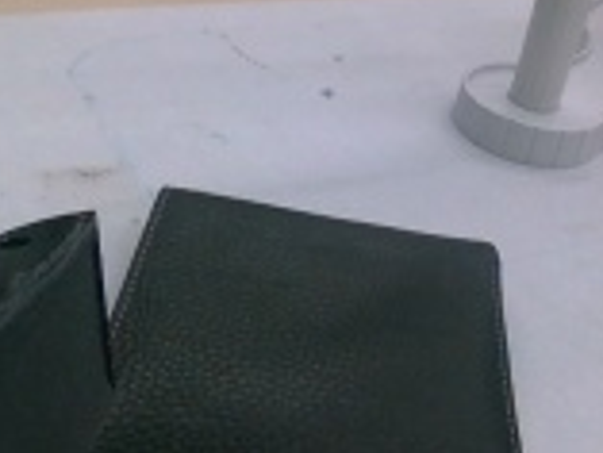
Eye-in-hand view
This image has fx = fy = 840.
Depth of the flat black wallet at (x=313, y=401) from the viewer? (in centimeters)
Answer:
19.3 centimeters.
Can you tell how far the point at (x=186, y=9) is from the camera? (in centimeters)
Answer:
38.7 centimeters.
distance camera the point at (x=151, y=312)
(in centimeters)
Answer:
21.0 centimeters.
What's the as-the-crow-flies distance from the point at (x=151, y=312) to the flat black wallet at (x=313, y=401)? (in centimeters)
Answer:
4.8 centimeters.
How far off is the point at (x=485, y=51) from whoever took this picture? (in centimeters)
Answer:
39.3 centimeters.
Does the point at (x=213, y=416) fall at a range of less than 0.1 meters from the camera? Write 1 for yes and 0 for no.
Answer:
0
